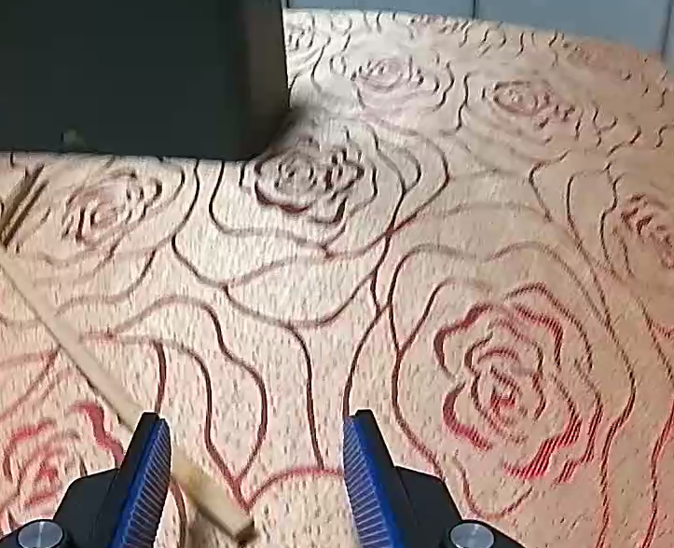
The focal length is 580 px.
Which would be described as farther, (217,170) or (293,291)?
(217,170)

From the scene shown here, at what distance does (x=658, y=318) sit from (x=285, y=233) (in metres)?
0.15

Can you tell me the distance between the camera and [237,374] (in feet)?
0.57

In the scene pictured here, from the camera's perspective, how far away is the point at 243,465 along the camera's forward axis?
0.15m

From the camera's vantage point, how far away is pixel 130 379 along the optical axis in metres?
0.17

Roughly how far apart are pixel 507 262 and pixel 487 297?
2.4 cm

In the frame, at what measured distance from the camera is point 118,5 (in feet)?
0.76

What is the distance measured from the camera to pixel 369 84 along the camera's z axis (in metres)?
0.36

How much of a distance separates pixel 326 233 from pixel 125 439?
0.380 ft

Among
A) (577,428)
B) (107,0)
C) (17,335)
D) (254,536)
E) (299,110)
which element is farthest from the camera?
(299,110)

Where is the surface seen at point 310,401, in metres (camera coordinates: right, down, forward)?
(-0.007, 0.037, 0.167)

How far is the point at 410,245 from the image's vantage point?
225 millimetres

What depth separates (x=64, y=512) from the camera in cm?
8.1

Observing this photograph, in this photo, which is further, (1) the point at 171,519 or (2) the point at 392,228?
(2) the point at 392,228

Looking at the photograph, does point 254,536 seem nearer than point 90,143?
Yes

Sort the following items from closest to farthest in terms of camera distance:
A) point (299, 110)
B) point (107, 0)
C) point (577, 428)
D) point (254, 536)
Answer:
point (254, 536) → point (577, 428) → point (107, 0) → point (299, 110)

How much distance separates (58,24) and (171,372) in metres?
0.19

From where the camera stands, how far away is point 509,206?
0.817 feet

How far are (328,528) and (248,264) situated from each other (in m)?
0.11

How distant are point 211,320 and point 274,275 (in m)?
0.03

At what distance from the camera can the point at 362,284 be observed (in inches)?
8.18

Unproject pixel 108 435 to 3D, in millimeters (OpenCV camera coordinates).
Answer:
(-66, 48, 154)

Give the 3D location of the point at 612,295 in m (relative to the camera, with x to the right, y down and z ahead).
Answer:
(0.106, 0.008, 0.203)
